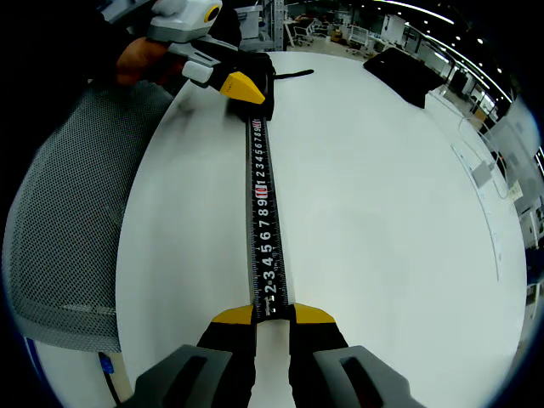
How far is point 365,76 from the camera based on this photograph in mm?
305

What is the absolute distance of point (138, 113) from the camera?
0.655 ft

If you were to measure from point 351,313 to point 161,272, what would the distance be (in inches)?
6.53

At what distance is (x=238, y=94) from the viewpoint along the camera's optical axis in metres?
0.161

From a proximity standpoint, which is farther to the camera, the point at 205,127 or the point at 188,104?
the point at 188,104

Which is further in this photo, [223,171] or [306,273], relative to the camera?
[223,171]

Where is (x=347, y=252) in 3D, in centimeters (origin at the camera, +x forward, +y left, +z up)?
(14.1, -6.3, -3.1)

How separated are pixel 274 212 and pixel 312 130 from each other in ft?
0.418

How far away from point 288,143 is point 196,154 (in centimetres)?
10.6

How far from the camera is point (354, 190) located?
6.53 inches

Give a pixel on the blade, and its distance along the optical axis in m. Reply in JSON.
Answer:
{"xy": [262, 205], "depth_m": 0.140}

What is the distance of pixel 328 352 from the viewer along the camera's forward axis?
5.3 cm

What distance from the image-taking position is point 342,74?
0.295 meters

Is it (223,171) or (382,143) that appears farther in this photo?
(382,143)

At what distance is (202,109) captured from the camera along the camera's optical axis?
0.229m

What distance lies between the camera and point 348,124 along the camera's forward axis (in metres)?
0.209

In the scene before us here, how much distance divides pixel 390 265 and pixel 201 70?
0.881ft

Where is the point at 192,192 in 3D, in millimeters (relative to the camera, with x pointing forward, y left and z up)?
(166, 80, 23)
